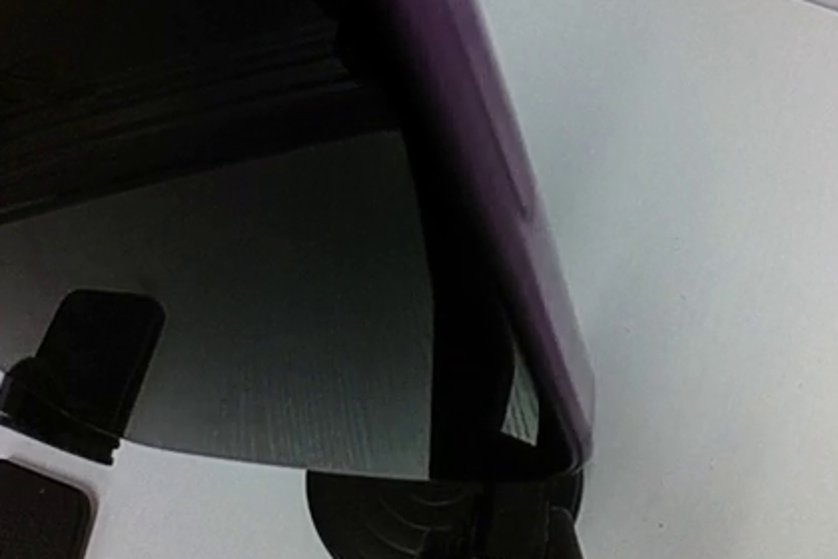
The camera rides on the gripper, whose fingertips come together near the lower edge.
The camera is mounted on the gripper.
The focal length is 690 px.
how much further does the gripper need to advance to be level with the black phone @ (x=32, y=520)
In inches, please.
4.2
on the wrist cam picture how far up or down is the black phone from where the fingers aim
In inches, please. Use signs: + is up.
-6.3
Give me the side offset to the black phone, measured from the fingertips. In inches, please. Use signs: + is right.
-8.1
